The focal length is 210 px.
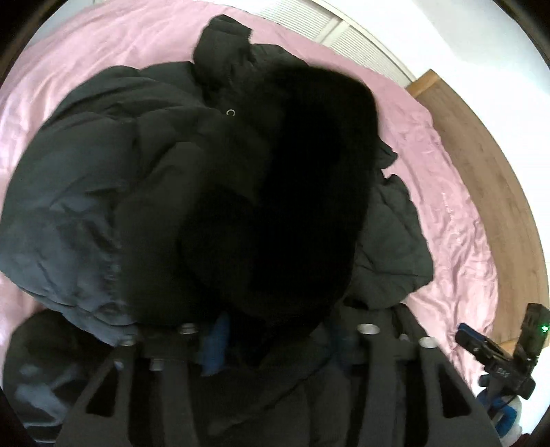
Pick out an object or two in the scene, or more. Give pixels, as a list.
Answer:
- snap (231,112)
- cuff (230,29)

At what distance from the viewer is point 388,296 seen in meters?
0.212

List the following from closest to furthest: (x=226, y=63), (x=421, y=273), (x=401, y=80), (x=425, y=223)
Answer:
(x=226, y=63), (x=421, y=273), (x=425, y=223), (x=401, y=80)

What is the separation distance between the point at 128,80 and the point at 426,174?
0.850 metres

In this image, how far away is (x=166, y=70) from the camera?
175mm

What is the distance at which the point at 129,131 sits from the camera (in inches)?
5.41

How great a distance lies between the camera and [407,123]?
0.712 meters

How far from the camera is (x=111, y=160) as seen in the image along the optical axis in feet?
0.406

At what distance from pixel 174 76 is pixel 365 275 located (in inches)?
12.47

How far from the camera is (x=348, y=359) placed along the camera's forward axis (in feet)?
0.211

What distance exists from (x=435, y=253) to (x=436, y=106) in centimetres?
113.6

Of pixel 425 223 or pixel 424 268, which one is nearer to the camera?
pixel 424 268

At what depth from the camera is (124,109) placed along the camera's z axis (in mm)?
142

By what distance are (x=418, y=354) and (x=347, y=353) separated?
2.9cm

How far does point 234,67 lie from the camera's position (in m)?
0.195

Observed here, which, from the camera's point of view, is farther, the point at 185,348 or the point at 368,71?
the point at 368,71

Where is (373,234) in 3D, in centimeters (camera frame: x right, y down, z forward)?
(10.9, 0.1, 22.8)

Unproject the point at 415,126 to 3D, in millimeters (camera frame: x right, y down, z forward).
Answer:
(618, -484, 726)
